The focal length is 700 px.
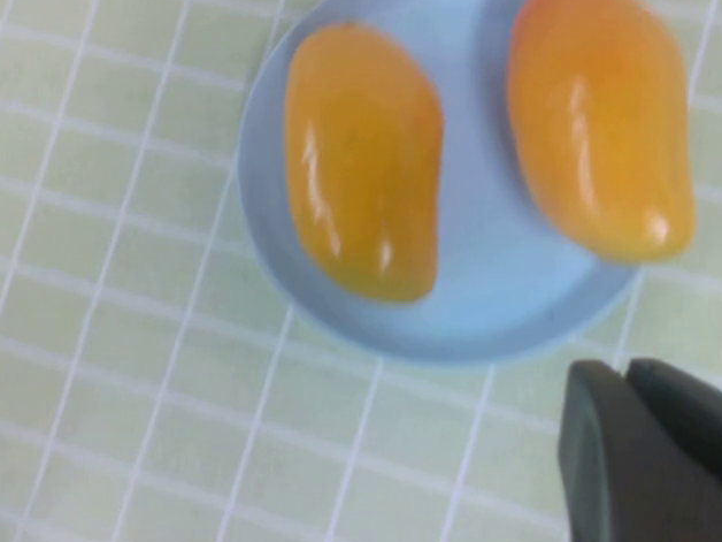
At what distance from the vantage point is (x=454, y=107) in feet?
1.081

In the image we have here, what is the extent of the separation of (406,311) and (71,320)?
0.167m

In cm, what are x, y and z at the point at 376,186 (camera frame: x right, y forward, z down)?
(0.6, 26.6, -3.2)

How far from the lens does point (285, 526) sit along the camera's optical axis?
0.319 meters

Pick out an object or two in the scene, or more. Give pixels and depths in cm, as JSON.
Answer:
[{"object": "blue plate", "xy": [486, 283], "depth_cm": 31.8}, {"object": "mangoes", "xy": [362, 157], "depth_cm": 26.7}]

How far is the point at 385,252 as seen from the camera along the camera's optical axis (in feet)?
0.881

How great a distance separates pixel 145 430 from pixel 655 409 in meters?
0.283

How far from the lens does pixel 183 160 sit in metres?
0.348

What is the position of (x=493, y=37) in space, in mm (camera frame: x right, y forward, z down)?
(62, 329, -108)

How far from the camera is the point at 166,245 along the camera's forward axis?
34.4cm

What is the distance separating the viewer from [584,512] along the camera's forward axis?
0.106 meters

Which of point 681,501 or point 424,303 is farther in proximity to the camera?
point 424,303

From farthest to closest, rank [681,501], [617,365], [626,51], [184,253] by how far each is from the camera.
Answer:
[184,253] > [617,365] > [626,51] > [681,501]

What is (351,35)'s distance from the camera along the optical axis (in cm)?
28.8

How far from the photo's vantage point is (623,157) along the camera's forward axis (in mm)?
258

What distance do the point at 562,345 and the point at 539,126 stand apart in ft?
0.326

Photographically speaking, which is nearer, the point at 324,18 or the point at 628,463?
the point at 628,463

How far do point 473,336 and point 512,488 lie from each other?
0.224ft
